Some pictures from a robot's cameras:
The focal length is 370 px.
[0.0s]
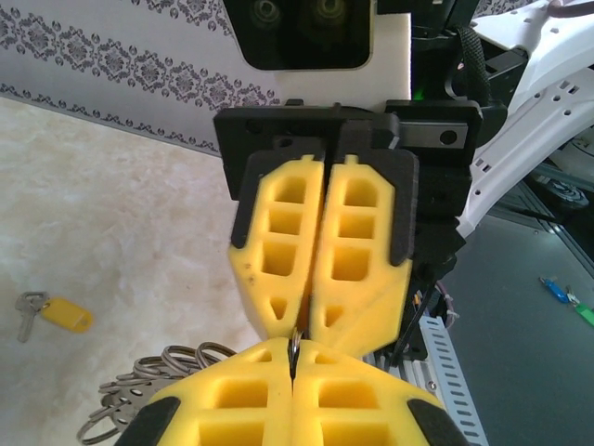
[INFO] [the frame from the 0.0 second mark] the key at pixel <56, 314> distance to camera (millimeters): 340
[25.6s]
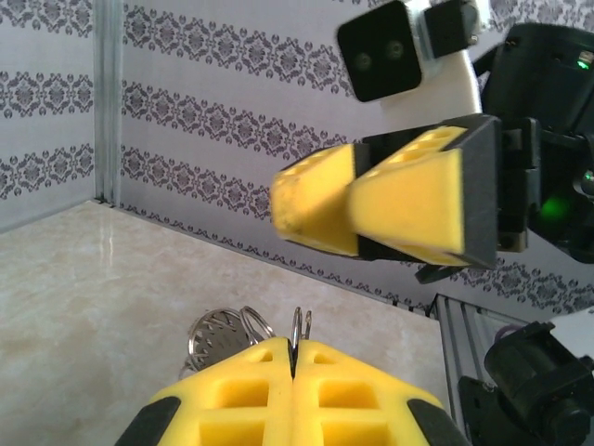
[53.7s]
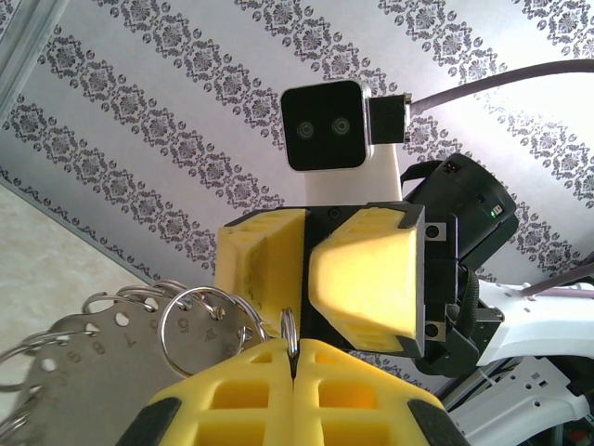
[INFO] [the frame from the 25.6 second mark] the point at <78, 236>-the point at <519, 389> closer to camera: point at <519, 389>
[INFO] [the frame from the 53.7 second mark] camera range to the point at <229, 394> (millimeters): 72
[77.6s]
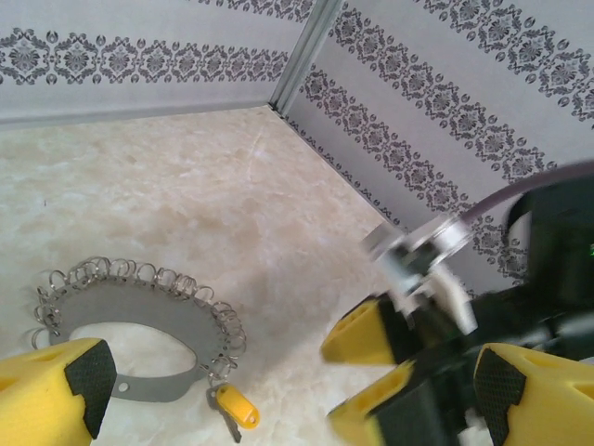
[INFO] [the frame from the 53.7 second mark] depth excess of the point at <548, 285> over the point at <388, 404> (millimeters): 277
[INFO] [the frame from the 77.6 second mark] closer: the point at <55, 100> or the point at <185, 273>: point at <185, 273>
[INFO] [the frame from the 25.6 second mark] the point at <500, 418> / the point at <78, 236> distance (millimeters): 651
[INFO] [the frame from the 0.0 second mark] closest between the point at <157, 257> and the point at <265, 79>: point at <157, 257>
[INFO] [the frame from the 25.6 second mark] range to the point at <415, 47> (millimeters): 169
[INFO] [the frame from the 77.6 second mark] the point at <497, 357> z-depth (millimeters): 84
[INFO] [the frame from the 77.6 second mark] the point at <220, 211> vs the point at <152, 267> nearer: point at <152, 267>
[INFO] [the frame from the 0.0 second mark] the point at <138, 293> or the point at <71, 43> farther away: point at <71, 43>
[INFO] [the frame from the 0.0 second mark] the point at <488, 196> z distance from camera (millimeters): 380
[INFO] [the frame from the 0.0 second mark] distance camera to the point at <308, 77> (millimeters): 131
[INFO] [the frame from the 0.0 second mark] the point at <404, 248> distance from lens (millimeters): 100
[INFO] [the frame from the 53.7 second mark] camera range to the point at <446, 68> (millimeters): 589
